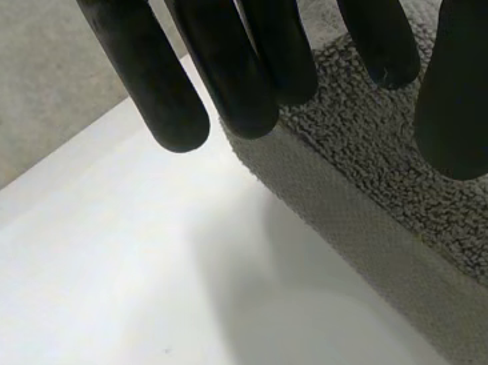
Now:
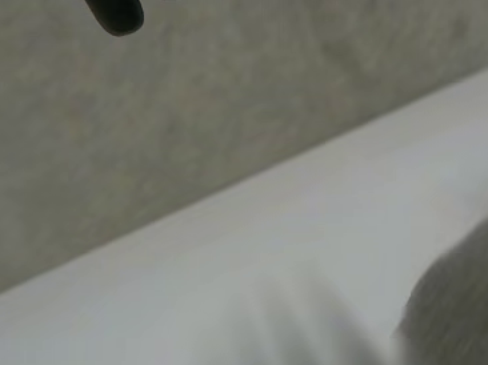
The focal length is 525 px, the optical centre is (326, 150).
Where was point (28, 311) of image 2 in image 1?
[62, 173]
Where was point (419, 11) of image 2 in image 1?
out of view
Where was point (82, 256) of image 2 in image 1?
[98, 119]
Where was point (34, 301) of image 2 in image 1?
[64, 165]
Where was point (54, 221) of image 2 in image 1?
[56, 85]
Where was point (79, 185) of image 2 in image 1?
[74, 39]
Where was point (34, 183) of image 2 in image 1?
[21, 44]
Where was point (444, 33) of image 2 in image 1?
out of view
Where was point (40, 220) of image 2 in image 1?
[41, 86]
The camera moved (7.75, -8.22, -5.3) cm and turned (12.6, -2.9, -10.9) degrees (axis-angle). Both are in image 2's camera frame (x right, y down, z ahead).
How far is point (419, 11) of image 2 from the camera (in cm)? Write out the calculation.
Same point in image 1: out of view, so can't triangulate
Depth ~ 72.4 cm
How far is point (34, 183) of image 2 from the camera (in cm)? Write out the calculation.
Same point in image 1: (21, 44)
Lens distortion: small
Without the rotation = (21, 44) rotated by (-12.6, 2.9, 10.9) degrees = (77, 111)
Shift in y = 111 - 183 = -72 px
Pixels from centre = 111 - 150 = -39 px
Depth = (focal length * move down - pixels from centre * move ahead) / shift = (525 * (-8.22) - (-39) * (-5.3)) / (-72) = (-4315.5 - 206.7) / (-72) = -4522.2 / (-72) = 62.8 cm
